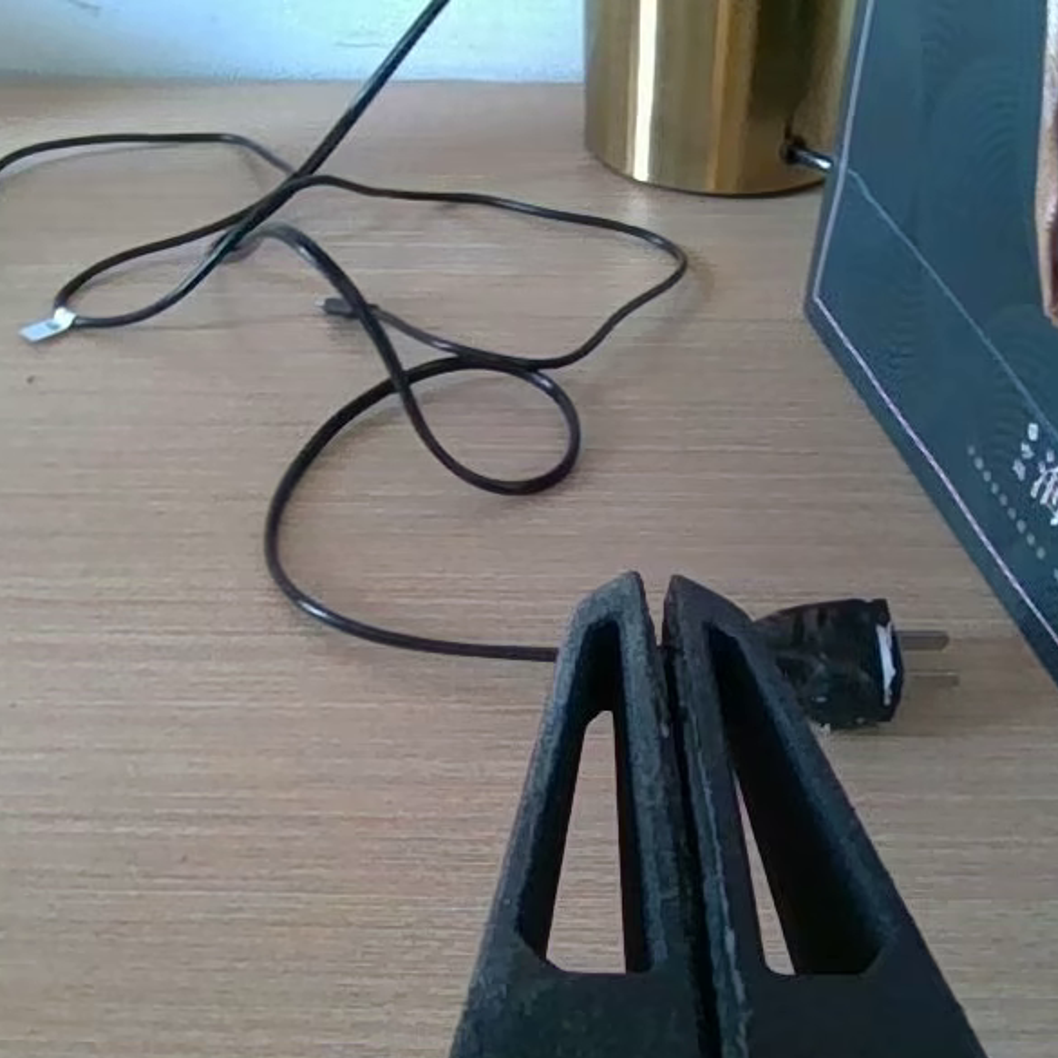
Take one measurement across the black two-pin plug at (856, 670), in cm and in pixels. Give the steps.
True size: about 3.1 cm
Endpoints: (845, 599), (866, 725)
Size in the image = sqrt((866 - 845)^2 + (725 - 599)^2) = 128 px
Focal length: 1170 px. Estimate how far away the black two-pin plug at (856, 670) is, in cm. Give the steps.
Distance = focal length * true size / size in the image = 1170 * 3.1 / 128 = 28.3 cm
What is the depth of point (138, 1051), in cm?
23.4
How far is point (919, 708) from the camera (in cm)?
29.8
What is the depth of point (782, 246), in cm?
44.6
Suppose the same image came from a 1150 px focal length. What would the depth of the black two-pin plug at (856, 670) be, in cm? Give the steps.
Distance = focal length * true size / size in the image = 1150 * 3.1 / 128 = 27.9 cm
